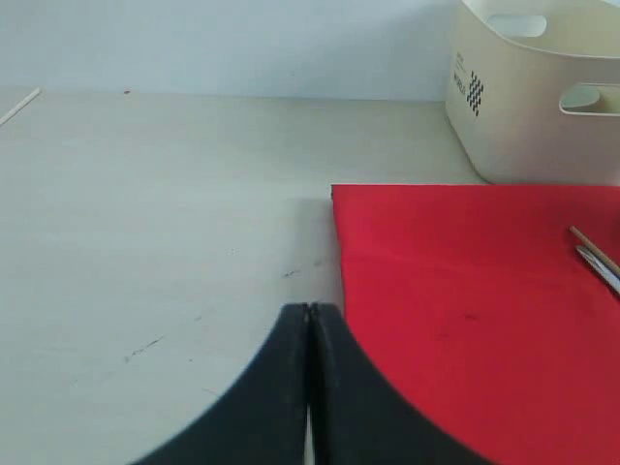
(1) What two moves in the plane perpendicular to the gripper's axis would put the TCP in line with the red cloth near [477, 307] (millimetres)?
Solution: 119 mm to the right and 113 mm down
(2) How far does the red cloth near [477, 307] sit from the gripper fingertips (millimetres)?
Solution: 256 mm
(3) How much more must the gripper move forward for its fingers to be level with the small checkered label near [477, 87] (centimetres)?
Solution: 41.2 cm
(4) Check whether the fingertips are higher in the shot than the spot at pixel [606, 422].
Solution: yes
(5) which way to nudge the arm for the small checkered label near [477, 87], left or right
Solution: right
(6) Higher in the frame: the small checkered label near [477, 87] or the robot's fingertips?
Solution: the small checkered label near [477, 87]
